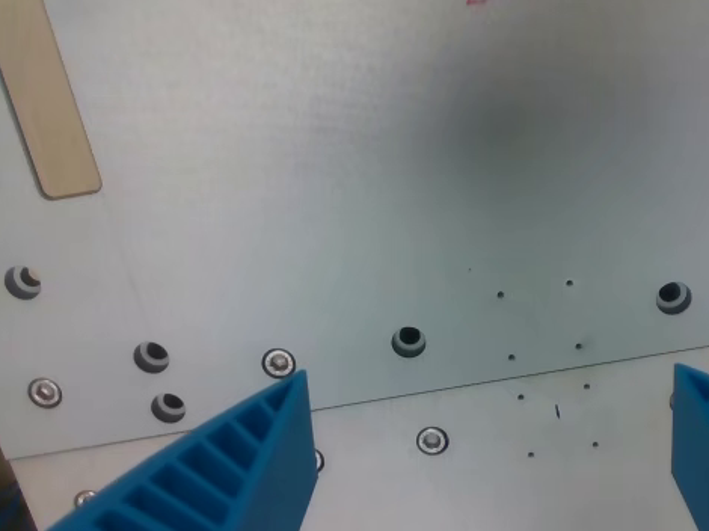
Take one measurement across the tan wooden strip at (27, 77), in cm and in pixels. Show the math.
True size ≈ 2.8 cm
Endpoints: (7, 84), (63, 66)
Size in pixels = √((63 - 7)² + (84 - 66)²) = 59 px
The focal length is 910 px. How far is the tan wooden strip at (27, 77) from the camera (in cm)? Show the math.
Depth = focal length × true size / size in pixels = 910 × 2.8 / 59 = 43.2 cm
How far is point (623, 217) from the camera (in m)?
0.443
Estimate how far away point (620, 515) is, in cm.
49.5
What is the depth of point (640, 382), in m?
0.470
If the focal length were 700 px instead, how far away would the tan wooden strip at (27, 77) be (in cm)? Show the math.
Depth = focal length × true size / size in pixels = 700 × 2.8 / 59 = 33.2 cm
